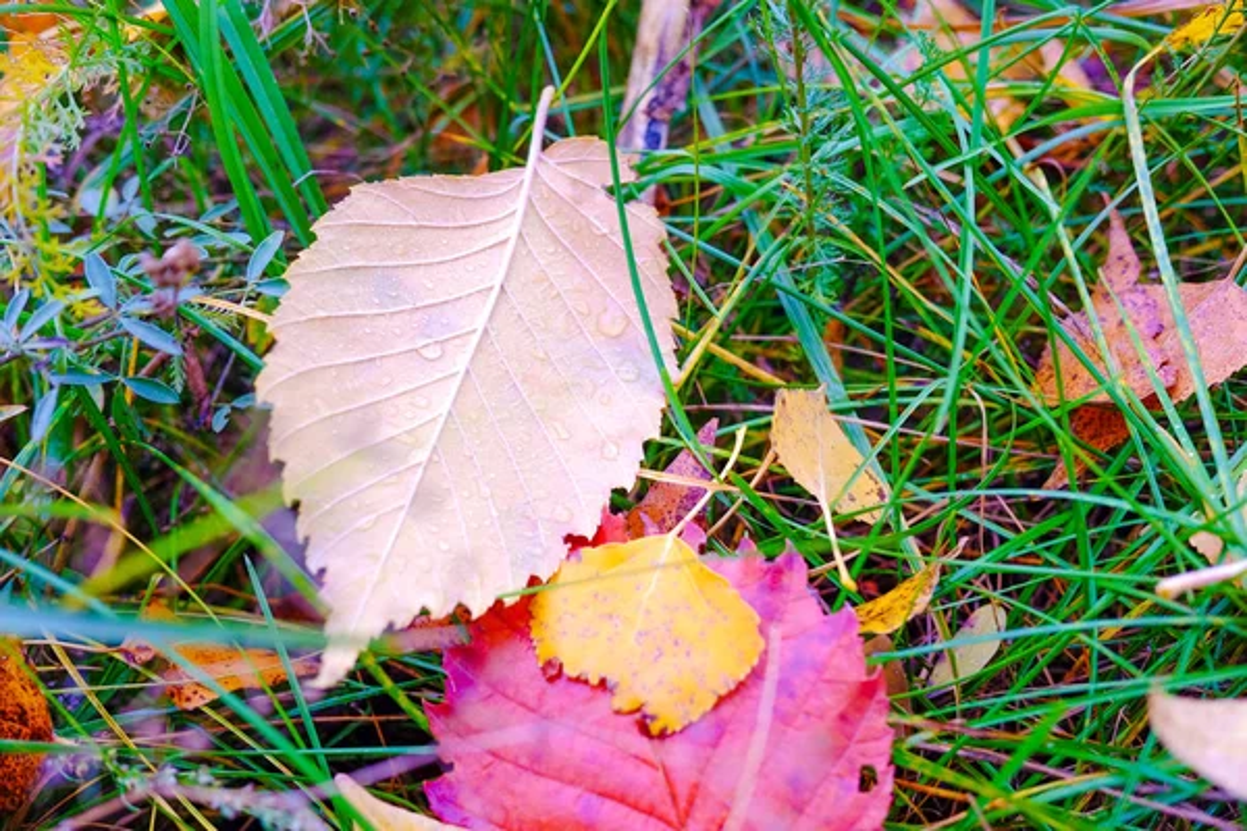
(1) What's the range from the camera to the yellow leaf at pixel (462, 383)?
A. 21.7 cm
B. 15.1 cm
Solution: A. 21.7 cm
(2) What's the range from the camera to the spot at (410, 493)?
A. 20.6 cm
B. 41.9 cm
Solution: A. 20.6 cm
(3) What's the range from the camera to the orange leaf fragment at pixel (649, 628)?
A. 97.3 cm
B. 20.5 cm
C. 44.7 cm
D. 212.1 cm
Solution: B. 20.5 cm
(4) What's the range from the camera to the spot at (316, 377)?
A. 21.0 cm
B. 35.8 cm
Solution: A. 21.0 cm
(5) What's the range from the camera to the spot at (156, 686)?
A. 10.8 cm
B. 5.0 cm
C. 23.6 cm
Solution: C. 23.6 cm
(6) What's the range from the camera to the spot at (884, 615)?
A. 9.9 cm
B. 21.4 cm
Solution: B. 21.4 cm
